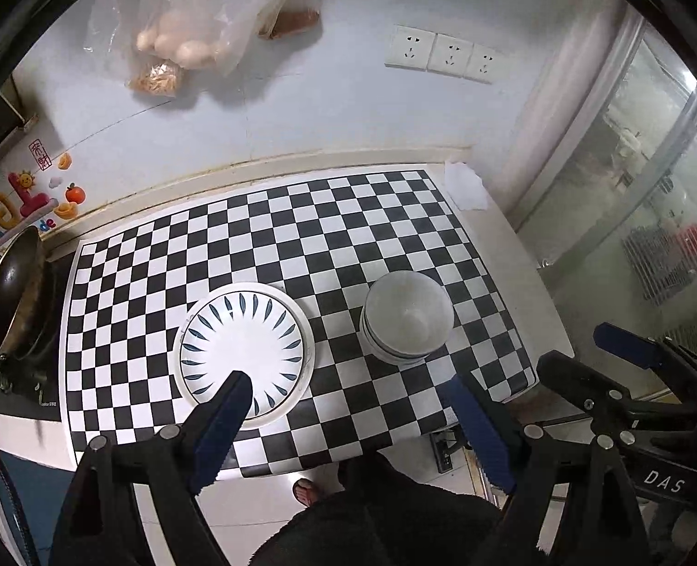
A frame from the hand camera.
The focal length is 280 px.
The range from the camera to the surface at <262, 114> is 44.4cm.
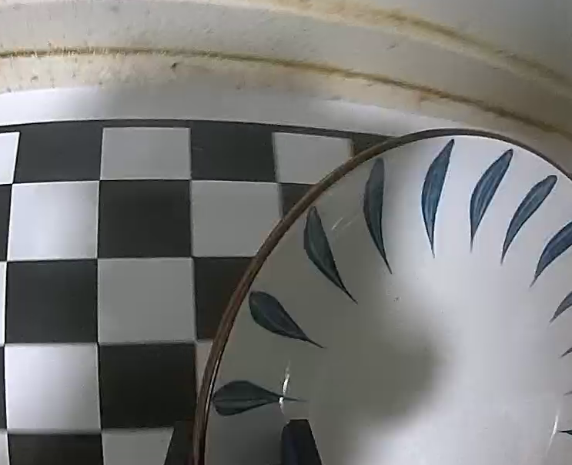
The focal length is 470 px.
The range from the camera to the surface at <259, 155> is 24.1cm.
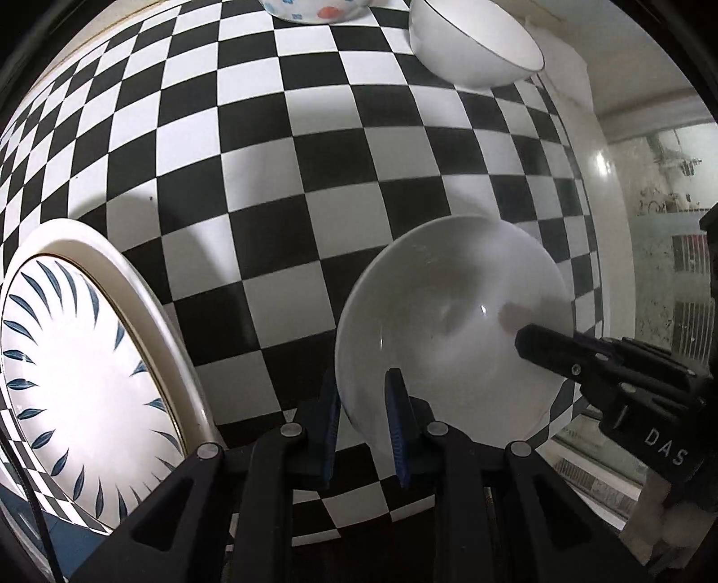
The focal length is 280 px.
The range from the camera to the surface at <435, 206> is 15.4cm.
